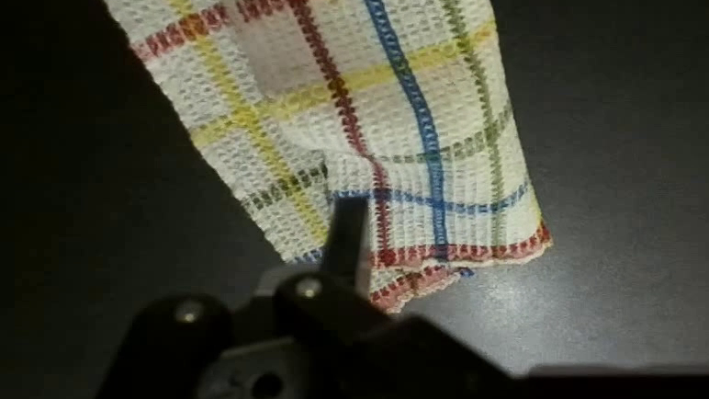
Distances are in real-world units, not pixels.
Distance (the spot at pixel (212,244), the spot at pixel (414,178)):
102 millimeters.
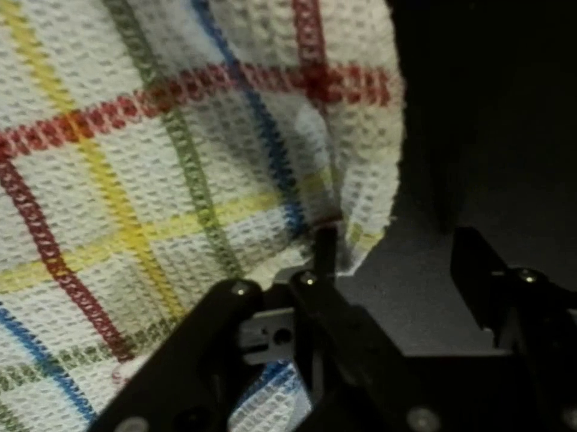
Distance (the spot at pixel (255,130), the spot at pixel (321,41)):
36 millimeters.
